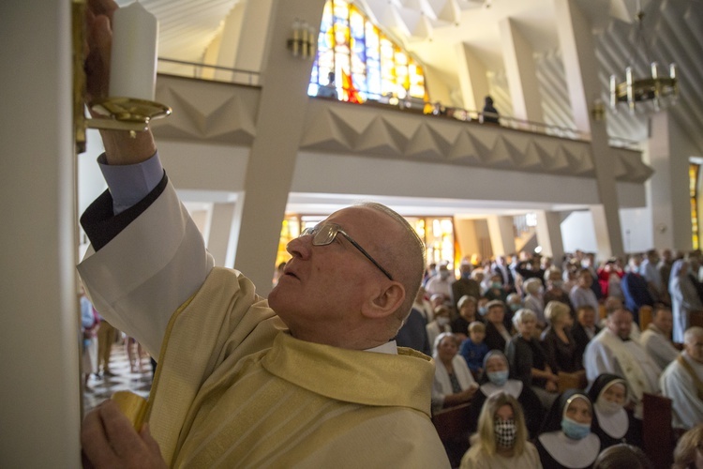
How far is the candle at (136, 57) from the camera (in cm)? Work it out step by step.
Endpoints: (136, 1), (132, 98)
True span ≈ 14.8 cm
Span in the image = √((136 − 132)² + (98 − 1)²) = 97 px
Focal length ≈ 550 px
Distance = focal length × true span ÷ span in the image = 550 × 14.8 ÷ 97 = 83.9 cm
